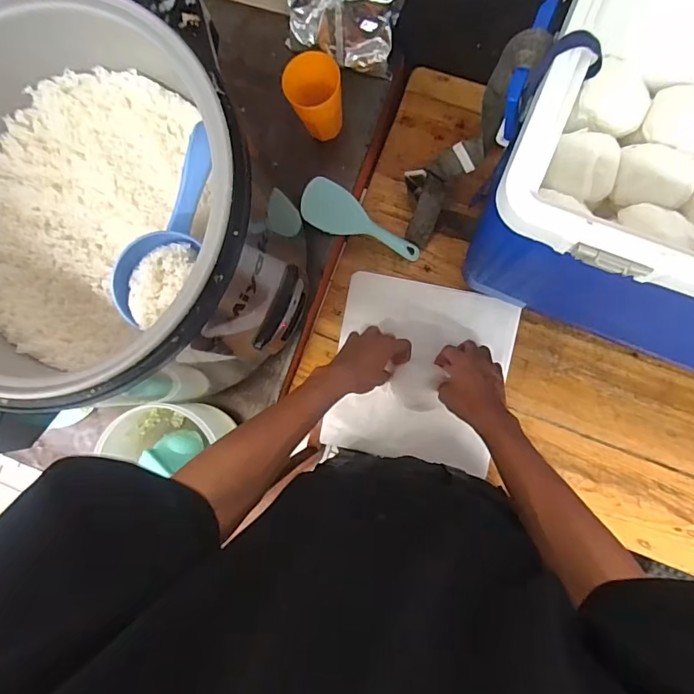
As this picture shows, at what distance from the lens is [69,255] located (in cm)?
52.3

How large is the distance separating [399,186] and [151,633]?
66.1 cm

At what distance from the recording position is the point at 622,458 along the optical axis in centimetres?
67.7

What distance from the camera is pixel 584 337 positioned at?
0.694m

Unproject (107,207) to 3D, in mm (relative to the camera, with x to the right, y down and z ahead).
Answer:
(-264, -154, 515)

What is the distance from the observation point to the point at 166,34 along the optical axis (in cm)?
38.3

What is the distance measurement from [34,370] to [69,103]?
0.285 m

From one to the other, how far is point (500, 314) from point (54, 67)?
0.632 m

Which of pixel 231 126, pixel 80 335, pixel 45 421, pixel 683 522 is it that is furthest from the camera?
pixel 683 522

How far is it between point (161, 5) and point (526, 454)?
55.5 cm

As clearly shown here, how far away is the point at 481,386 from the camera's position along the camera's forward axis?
59.5 cm

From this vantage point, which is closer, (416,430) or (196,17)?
(196,17)

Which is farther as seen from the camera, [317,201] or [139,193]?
[317,201]

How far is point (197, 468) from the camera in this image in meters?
0.410

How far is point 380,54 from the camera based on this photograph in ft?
2.167

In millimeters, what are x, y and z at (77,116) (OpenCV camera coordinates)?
(-292, -250, 504)

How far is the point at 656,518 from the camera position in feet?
2.179

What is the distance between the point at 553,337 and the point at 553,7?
1.386ft

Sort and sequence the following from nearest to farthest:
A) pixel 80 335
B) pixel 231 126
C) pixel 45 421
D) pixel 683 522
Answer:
pixel 231 126 → pixel 45 421 → pixel 80 335 → pixel 683 522

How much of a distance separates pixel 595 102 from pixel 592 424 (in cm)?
43.0

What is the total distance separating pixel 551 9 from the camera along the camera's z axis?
414 mm

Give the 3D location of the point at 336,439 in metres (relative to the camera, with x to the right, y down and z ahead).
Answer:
(-0.016, 0.143, 0.719)

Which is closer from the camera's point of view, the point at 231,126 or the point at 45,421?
the point at 231,126
